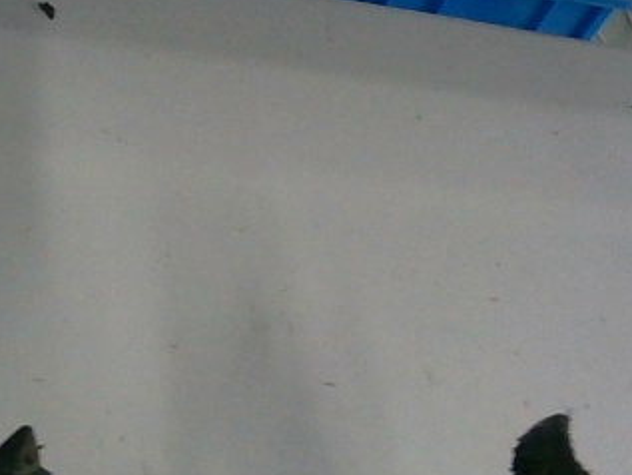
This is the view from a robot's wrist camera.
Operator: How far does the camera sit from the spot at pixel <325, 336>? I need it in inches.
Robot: Approximately 9.5 in.
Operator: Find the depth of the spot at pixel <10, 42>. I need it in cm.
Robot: Approximately 26.4 cm.
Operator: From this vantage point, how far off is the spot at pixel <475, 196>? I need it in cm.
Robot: Approximately 31.2 cm.
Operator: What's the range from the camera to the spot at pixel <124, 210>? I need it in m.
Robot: Approximately 0.239 m.
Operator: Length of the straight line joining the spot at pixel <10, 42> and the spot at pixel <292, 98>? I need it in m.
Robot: Approximately 0.104 m.
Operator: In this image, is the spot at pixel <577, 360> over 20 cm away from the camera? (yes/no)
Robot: Yes.
